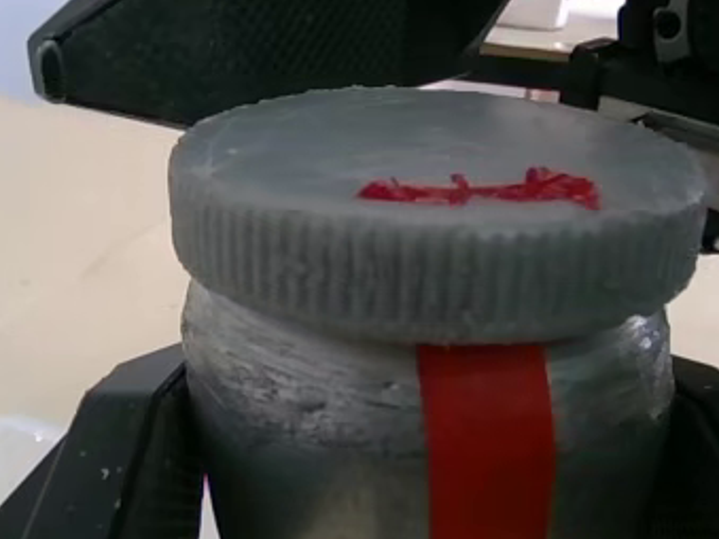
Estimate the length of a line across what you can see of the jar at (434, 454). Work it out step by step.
Physical span ≈ 4.1 cm
Edge pixels: (206, 454), (658, 454)
Apparent span = 658 - 206 = 452 px
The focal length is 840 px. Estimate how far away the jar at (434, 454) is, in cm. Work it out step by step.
Distance from the camera = focal length × physical span / apparent span = 840 × 4.1 / 452 = 7.6 cm
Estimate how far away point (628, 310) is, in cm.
6.5
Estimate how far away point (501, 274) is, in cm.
6.1
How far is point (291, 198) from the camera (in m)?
0.064
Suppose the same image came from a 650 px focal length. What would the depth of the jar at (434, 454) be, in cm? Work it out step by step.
Distance from the camera = focal length × physical span / apparent span = 650 × 4.1 / 452 = 5.9 cm
